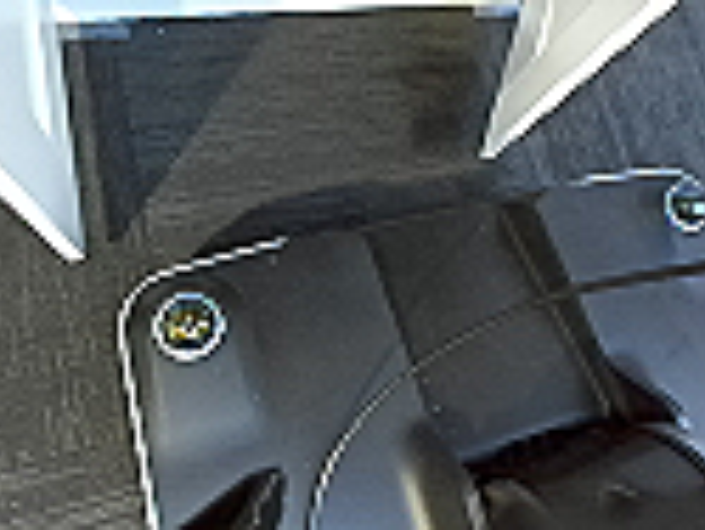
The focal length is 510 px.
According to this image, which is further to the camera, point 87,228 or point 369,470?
point 87,228

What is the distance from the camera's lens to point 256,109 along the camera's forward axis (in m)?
0.783

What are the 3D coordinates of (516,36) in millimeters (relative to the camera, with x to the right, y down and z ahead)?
(276, -386, 870)

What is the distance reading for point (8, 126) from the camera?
402 millimetres

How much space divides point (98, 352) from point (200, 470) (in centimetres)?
32.7

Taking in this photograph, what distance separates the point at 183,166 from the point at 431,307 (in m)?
0.430

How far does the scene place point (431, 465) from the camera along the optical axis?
1.334 feet

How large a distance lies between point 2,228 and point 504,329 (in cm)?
62.1

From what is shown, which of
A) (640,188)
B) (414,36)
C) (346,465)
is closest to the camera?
(346,465)

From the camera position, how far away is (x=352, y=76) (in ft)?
2.772

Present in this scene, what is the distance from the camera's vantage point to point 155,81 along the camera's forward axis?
2.458 feet

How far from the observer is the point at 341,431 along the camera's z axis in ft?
1.354

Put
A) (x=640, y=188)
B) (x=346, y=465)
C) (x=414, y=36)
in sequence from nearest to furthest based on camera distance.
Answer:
(x=346, y=465)
(x=640, y=188)
(x=414, y=36)

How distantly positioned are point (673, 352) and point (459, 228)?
0.819ft

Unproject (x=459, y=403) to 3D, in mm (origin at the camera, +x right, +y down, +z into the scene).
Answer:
(100, 129, 472)

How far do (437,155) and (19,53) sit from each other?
1.932ft

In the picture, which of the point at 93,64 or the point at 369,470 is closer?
the point at 369,470

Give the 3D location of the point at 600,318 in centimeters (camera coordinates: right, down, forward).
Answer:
(24.9, 5.4, 51.1)

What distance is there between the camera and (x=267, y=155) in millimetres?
770

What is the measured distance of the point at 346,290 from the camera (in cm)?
46.2

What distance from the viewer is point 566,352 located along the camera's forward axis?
51.9 cm

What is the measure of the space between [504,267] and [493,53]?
547 mm

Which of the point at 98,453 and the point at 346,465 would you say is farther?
the point at 98,453
